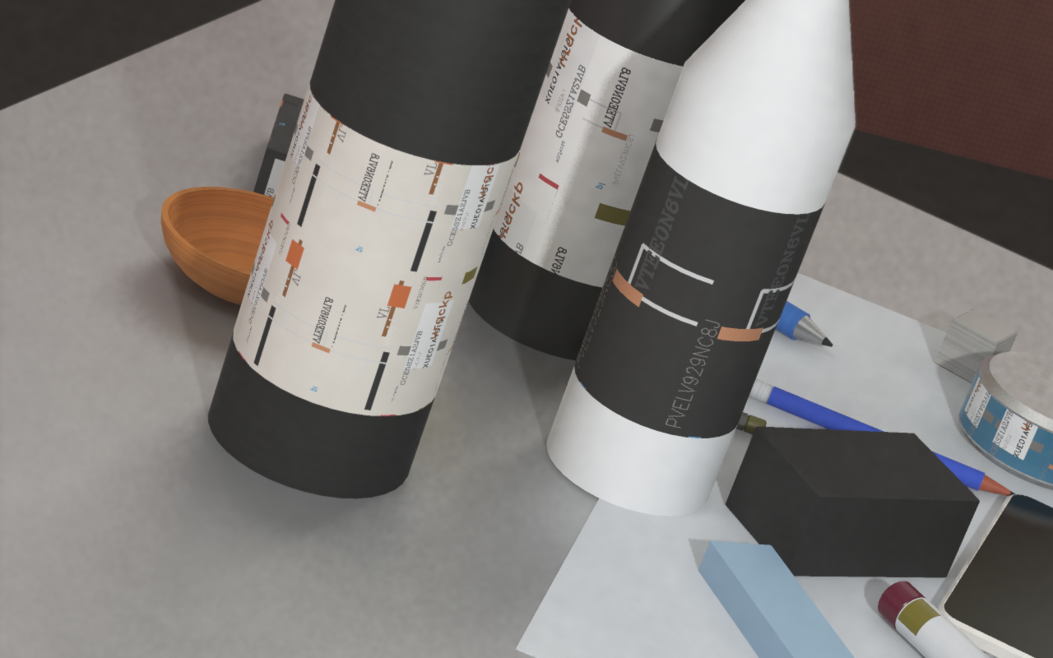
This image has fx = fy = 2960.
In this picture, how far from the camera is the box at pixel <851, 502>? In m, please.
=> About 1.26 meters.
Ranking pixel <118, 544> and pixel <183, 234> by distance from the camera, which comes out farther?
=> Pixel <183, 234>.
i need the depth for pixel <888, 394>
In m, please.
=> About 1.47 meters.
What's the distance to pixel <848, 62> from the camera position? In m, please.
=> About 1.22 meters.
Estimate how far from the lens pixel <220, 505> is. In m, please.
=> About 1.17 meters.
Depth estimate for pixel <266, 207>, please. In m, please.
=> About 1.38 meters.
